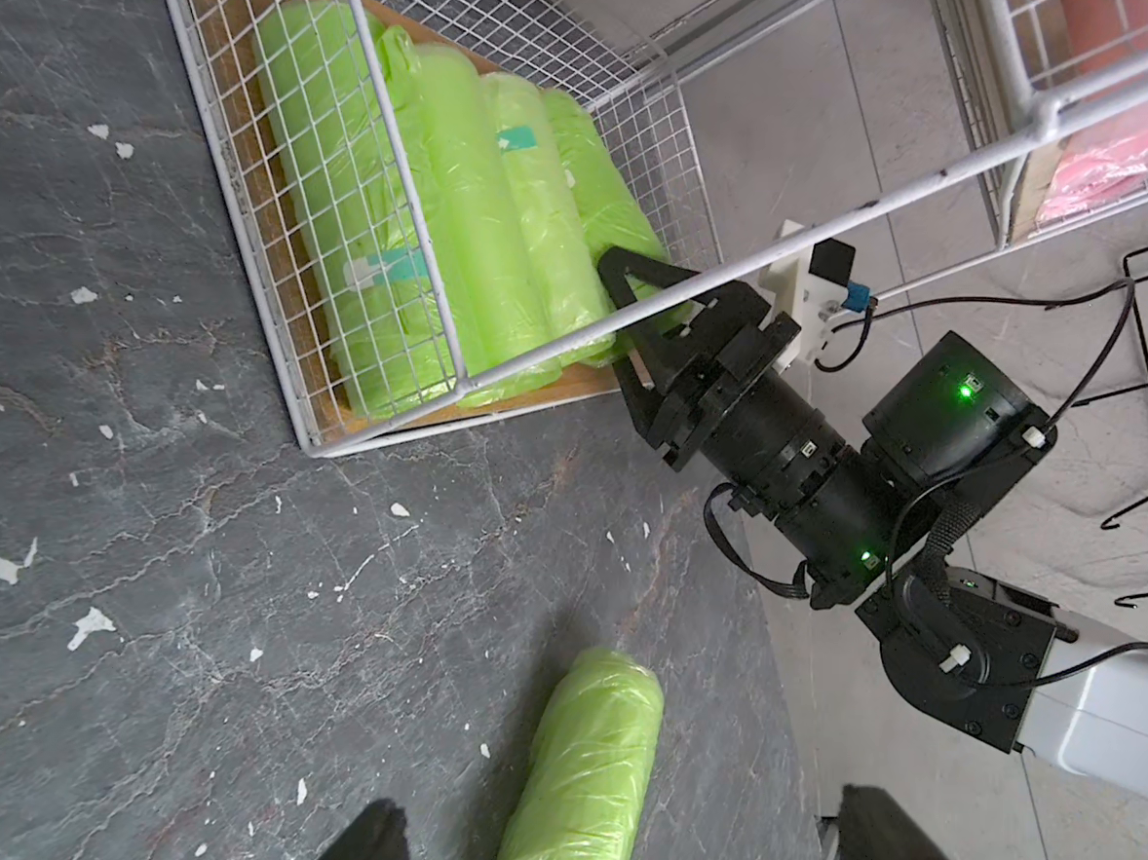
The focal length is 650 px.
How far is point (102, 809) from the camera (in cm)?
17.1
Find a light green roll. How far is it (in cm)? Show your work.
Location: (528, 150)
Endpoints: (513, 76), (582, 327)
Size in pixels = √((582 − 513)² + (327 − 76)²) = 260 px
Real size ≈ 12.0 cm
Depth = focal length × real size ÷ size in pixels = 650 × 12.0 ÷ 260 = 30.0 cm
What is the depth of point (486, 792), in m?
0.283
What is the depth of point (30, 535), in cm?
17.1
